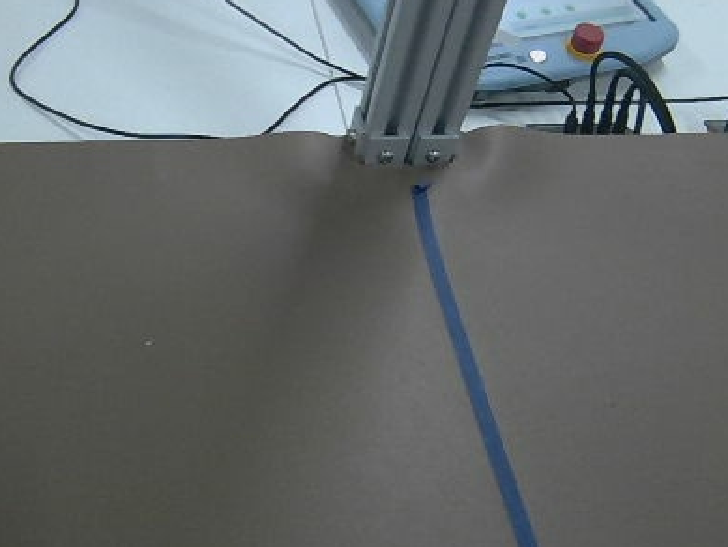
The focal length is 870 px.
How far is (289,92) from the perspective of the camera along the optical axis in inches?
29.27

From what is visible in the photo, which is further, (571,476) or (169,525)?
(571,476)

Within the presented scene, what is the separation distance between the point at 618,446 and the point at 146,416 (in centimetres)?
24.5

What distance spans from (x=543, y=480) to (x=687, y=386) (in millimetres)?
112

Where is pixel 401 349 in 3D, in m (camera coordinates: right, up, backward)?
(0.020, -0.042, -0.476)

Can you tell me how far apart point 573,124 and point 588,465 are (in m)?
0.363

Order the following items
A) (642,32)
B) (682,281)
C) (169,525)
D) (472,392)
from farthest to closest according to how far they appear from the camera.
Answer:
1. (642,32)
2. (682,281)
3. (472,392)
4. (169,525)

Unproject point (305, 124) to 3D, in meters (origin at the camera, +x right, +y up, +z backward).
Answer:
(-0.049, 0.124, -0.726)

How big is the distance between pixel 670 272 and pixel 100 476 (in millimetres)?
358

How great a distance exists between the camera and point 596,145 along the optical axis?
0.605 meters

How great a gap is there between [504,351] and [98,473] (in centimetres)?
22.6

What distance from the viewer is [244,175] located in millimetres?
534

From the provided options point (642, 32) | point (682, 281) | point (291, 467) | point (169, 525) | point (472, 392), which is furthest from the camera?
point (642, 32)

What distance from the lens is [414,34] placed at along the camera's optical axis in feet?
1.624

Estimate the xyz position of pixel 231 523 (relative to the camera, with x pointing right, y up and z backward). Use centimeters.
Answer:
(-6.2, -11.6, -39.9)

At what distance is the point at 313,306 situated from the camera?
484 millimetres

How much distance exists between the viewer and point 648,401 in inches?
19.03

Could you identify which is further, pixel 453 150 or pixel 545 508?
pixel 453 150

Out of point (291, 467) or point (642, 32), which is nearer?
point (291, 467)

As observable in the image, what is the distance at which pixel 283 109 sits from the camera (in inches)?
28.79

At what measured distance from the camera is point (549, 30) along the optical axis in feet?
2.636

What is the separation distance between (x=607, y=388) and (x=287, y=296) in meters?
0.183

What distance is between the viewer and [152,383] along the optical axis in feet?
1.433
